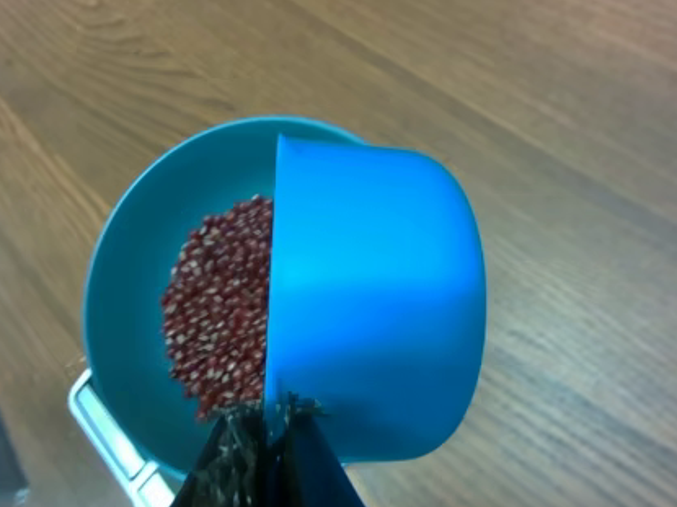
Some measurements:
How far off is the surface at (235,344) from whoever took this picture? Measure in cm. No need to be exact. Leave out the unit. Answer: 27
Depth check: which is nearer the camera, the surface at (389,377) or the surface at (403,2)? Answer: surface at (389,377)
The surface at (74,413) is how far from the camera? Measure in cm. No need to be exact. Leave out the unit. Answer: 32
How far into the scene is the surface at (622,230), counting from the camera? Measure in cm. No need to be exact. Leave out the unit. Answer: 31
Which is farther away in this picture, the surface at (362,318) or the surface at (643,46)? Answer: surface at (643,46)
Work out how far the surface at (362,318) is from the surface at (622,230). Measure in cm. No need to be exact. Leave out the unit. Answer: 26
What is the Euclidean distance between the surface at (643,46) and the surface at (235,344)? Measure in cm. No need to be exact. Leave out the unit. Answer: 30
